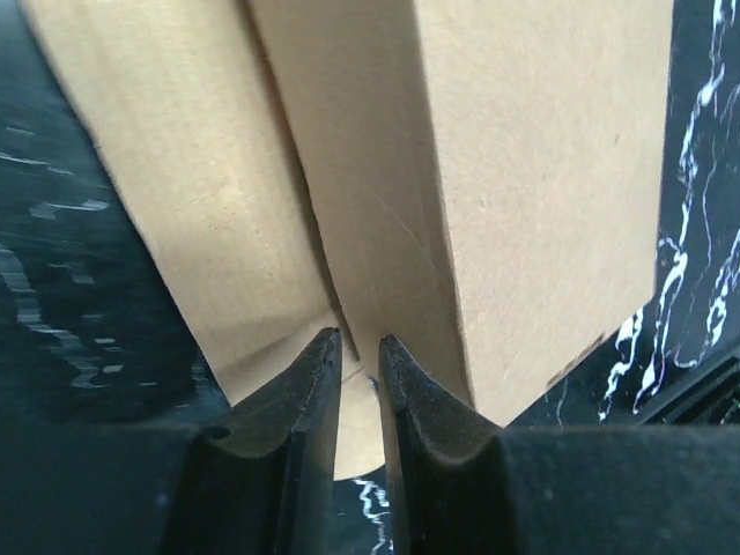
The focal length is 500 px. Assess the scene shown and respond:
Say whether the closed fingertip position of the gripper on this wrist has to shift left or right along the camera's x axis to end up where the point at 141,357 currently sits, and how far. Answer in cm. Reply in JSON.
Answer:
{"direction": "left", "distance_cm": 6.2}

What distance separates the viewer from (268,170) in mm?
139

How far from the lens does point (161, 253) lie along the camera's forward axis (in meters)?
0.135

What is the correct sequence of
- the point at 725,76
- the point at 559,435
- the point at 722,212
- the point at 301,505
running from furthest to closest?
the point at 722,212 > the point at 725,76 > the point at 301,505 > the point at 559,435

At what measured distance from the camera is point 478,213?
0.114 meters

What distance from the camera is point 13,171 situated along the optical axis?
0.112 metres

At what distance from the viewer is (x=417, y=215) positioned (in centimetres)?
11.4

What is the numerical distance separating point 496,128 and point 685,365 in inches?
12.68

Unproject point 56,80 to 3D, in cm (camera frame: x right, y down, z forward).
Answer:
(-7.0, -4.4, 11.1)

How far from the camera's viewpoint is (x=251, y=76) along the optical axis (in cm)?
12.8

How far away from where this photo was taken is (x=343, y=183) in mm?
127

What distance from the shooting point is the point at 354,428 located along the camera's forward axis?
0.191m

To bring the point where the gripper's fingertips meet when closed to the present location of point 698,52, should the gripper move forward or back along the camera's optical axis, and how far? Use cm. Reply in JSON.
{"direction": "forward", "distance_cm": 8.5}

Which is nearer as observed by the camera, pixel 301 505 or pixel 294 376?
pixel 301 505

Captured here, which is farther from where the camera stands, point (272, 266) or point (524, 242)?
point (272, 266)

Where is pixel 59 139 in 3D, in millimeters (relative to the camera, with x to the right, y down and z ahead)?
(-72, -32, 115)

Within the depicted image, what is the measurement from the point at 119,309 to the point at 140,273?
11 mm

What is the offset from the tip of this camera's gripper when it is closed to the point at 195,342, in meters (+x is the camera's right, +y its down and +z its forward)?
(-0.049, 0.001, 0.001)

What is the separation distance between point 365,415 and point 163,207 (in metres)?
0.108

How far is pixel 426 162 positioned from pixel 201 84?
0.202 ft

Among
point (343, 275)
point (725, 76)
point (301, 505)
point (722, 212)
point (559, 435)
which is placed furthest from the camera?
point (722, 212)

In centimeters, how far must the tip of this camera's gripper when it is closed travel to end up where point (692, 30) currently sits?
21.2

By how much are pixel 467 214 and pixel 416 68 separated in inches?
1.31

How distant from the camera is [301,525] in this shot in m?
0.063

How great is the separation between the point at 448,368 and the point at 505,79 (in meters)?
0.072

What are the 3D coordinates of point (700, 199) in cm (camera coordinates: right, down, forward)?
(18.6, -4.4, 28.1)

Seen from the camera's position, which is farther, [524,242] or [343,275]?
[343,275]
